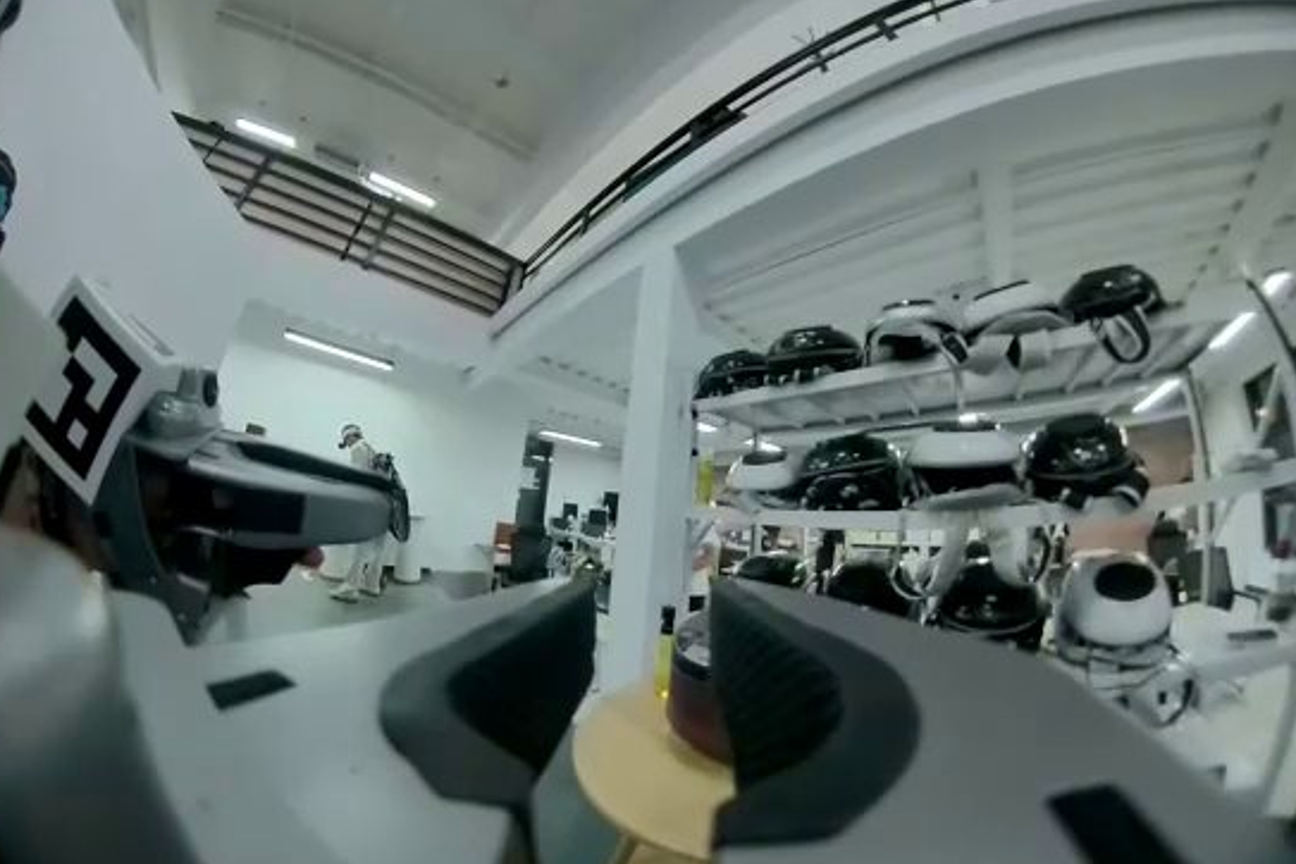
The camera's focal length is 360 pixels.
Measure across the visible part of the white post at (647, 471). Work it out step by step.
Physical size ≈ 27.5 cm
Opposite edges: (623, 469), (689, 476)
Size in the image = √((689 − 623)² + (476 − 469)²) = 66 px
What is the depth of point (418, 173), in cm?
442.8
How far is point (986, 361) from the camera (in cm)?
70.2
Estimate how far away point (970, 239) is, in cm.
156.5
